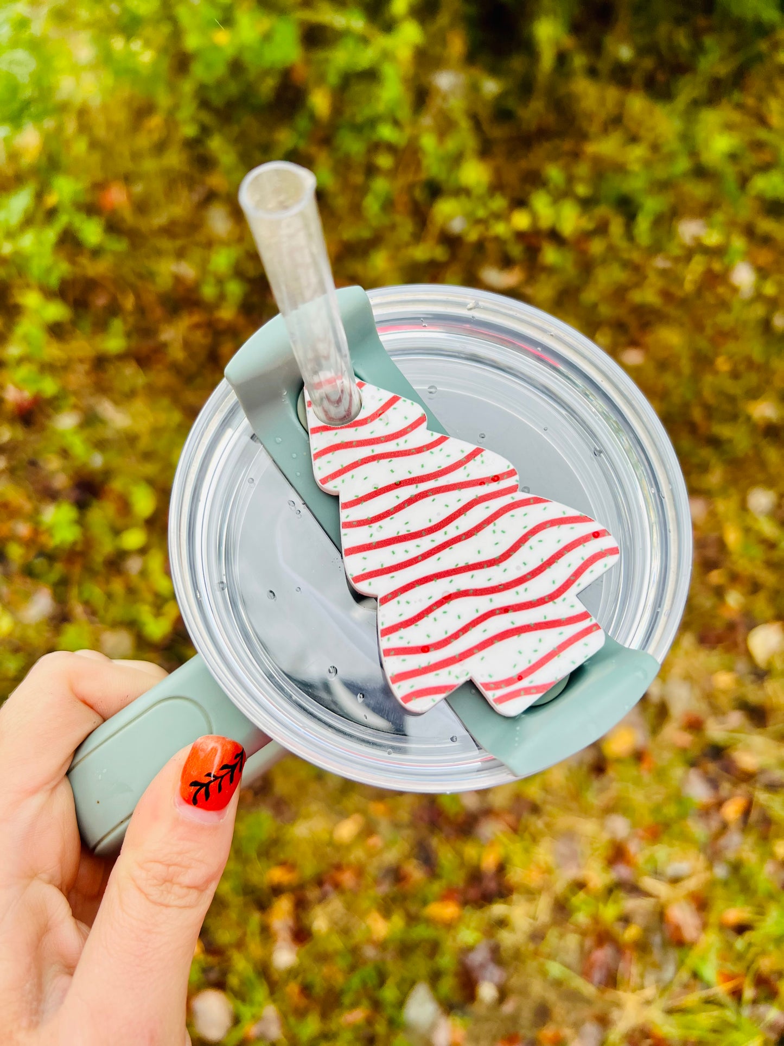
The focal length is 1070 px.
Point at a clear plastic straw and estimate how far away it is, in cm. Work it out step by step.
Pixel: (302, 283)
Opposite edges: (269, 163), (342, 423)
Span in pixels = √((342 - 269)² + (423 - 163)²) = 270 px
Real span ≈ 4.1 cm
Distance = focal length × real span / span in pixels = 1070 × 4.1 / 270 = 16.2 cm
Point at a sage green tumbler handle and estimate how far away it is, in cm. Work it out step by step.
Pixel: (152, 747)
Opposite edges: (76, 805), (227, 697)
Span in pixels = √((227 - 76)² + (805 - 697)²) = 186 px
Real span ≈ 3.5 cm
Distance = focal length × real span / span in pixels = 1070 × 3.5 / 186 = 20.1 cm
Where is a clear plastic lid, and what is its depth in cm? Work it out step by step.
Pixel: (299, 574)
Opposite edges: (211, 671), (638, 390)
Span in pixels = √((638 - 211)² + (671 - 390)²) = 511 px
Real span ≈ 10.5 cm
Distance = focal length × real span / span in pixels = 1070 × 10.5 / 511 = 22.0 cm
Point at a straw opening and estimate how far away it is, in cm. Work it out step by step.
Pixel: (276, 189)
Opposite edges: (240, 198), (314, 181)
Span in pixels = √((314 - 240)² + (198 - 181)²) = 76 px
Real span ≈ 1.1 cm
Distance = focal length × real span / span in pixels = 1070 × 1.1 / 76 = 15.5 cm
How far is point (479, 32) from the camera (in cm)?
30.0
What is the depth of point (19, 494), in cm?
29.1
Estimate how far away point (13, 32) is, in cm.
30.0
